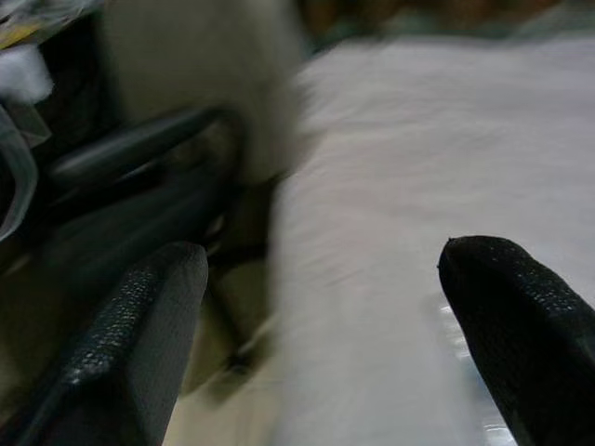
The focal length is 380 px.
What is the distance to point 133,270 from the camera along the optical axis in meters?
0.077

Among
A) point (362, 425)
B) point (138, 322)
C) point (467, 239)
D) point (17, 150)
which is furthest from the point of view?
point (17, 150)

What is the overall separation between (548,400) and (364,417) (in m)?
0.305

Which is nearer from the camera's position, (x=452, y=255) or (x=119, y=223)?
(x=452, y=255)

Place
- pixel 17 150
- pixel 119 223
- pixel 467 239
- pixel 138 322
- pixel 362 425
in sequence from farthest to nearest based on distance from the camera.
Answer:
pixel 119 223 > pixel 17 150 > pixel 362 425 > pixel 467 239 > pixel 138 322

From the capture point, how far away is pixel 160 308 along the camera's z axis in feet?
0.227

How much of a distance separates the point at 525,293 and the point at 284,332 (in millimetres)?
391

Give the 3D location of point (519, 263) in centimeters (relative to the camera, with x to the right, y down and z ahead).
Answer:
(4.4, 0.8, 7.6)

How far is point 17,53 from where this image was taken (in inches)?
22.61

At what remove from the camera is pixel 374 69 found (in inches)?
33.08

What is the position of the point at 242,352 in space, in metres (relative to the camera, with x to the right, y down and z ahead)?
(-0.136, 0.297, 0.869)

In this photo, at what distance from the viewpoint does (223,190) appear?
0.725 m

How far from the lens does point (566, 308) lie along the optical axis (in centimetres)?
6.3

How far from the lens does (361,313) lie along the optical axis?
410mm

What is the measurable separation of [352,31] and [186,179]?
20.43 inches

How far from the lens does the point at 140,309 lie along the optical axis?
0.214ft

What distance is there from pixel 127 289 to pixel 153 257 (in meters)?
0.015

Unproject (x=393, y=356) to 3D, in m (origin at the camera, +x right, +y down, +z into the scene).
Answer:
(0.090, 0.129, 0.369)

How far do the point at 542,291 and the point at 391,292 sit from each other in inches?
14.43

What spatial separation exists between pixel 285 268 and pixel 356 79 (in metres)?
0.514

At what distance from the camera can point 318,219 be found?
1.750ft

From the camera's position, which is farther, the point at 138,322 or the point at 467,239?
the point at 467,239
